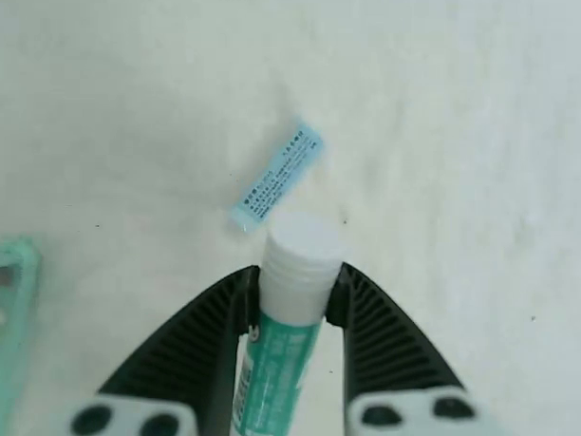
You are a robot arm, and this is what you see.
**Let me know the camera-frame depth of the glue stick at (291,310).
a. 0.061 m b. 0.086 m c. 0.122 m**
c

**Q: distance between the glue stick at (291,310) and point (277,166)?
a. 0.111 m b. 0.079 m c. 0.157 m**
a

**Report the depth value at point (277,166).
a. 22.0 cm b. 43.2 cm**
a

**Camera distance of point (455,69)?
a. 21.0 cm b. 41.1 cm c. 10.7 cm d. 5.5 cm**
a

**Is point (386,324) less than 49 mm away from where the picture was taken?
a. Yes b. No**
b

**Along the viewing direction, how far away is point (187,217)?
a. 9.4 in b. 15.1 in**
a

